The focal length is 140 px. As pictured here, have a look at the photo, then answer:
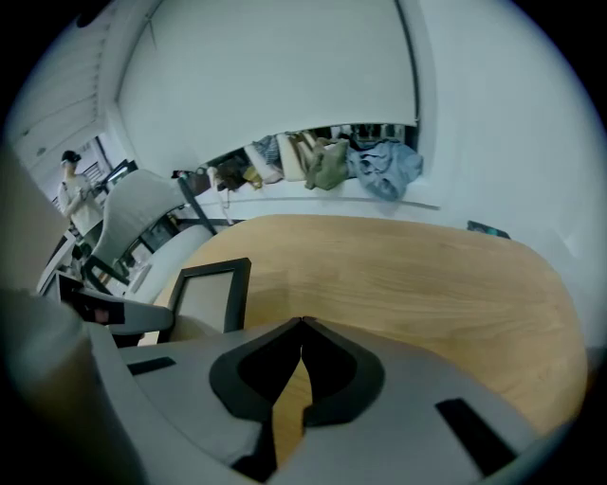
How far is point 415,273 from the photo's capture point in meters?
0.176

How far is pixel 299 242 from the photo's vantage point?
0.274m

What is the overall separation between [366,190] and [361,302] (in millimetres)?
596

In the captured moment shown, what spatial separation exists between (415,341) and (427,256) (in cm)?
13.8

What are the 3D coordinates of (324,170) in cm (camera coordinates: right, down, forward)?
(9.1, -32.5, 56.2)

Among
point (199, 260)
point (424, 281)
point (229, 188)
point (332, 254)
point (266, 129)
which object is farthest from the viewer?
point (229, 188)

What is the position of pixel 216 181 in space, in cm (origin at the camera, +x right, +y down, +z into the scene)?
(-70.5, -53.4, 101.2)

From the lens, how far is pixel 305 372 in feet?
0.412

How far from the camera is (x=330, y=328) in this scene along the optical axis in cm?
8.7

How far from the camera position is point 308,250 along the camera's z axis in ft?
0.833

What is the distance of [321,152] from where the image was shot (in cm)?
55.2

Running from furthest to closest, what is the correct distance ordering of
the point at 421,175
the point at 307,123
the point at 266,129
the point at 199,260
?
the point at 266,129 > the point at 307,123 > the point at 421,175 > the point at 199,260

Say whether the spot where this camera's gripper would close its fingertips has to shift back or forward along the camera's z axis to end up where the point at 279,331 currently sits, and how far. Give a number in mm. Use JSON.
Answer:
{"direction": "back", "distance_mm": 23}

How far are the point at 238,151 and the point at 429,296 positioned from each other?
56.76 inches

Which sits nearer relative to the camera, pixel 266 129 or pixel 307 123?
pixel 307 123

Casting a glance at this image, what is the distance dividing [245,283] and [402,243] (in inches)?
9.81

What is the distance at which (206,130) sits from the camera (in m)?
0.835

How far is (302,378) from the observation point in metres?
0.121

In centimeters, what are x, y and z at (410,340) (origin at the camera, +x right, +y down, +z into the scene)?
(11.9, 10.5, 12.2)

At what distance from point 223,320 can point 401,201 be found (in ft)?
2.512

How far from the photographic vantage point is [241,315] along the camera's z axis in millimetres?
133

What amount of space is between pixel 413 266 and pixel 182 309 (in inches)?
12.72

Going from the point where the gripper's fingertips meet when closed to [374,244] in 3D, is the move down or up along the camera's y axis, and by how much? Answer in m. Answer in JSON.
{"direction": "up", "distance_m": 0.056}

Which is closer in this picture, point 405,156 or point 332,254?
point 332,254

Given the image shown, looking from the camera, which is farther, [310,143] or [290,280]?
[310,143]

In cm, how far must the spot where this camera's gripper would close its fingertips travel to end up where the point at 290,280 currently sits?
11.1

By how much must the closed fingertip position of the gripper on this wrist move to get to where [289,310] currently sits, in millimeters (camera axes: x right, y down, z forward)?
(-11, 32, 76)
